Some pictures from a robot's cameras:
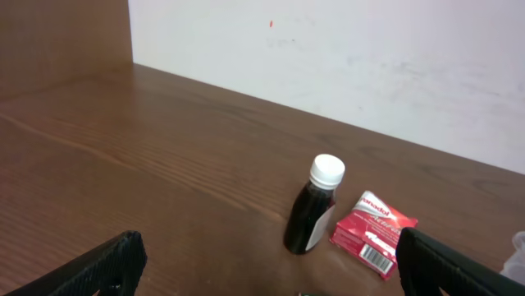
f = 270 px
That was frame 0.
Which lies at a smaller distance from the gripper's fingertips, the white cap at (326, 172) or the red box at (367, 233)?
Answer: white cap
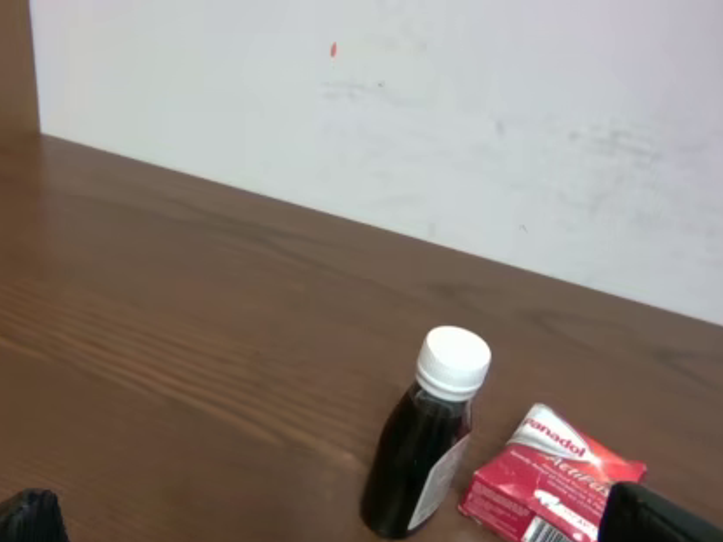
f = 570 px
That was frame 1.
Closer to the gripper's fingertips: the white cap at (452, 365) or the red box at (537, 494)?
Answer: white cap
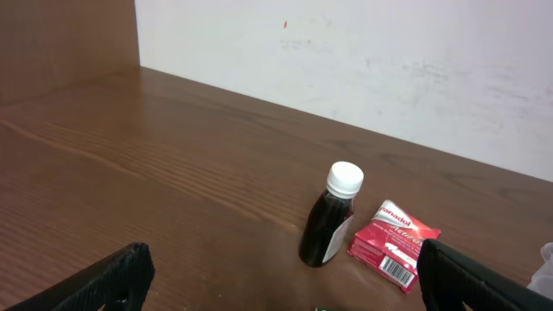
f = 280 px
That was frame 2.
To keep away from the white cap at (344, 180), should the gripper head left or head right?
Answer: left
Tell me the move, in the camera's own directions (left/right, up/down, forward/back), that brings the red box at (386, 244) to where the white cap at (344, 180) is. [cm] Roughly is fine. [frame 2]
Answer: 5 to the left / 7 up / 5 back
